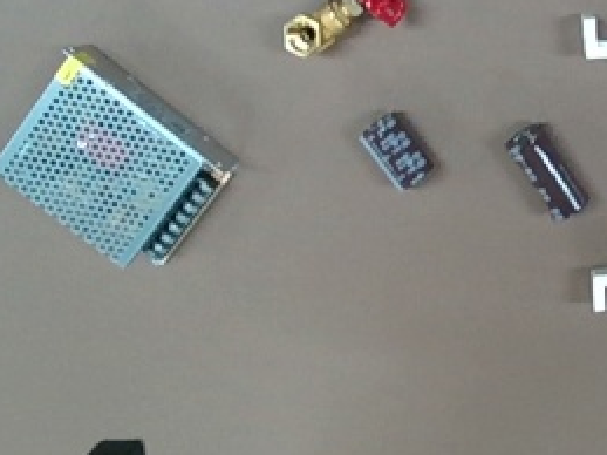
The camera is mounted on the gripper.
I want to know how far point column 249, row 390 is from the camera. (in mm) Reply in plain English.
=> Maybe 696 millimetres.
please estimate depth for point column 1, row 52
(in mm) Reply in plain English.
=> The depth is 656 millimetres.
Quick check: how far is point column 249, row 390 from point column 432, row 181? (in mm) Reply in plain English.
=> Best guess: 210 millimetres.
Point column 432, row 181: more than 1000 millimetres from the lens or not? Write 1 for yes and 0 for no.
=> 0
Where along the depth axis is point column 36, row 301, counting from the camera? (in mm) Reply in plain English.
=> It's about 709 millimetres away.
